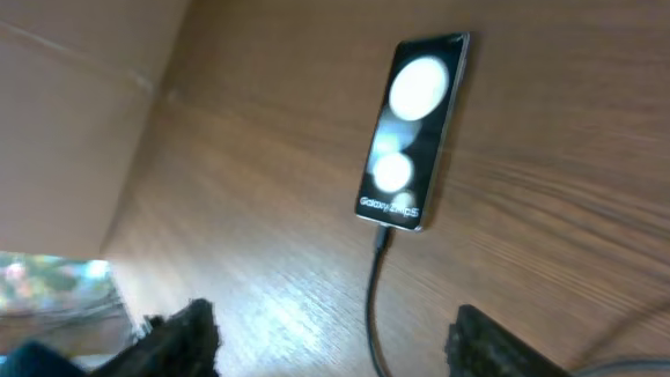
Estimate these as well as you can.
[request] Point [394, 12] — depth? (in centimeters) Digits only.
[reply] 37.5
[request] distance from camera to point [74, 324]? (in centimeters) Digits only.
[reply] 226.7
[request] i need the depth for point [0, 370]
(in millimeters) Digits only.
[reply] 1402
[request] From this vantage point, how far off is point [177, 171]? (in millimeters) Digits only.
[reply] 643
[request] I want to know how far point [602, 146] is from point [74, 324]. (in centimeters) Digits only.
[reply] 280.9
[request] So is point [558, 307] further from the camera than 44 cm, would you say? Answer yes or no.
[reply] no
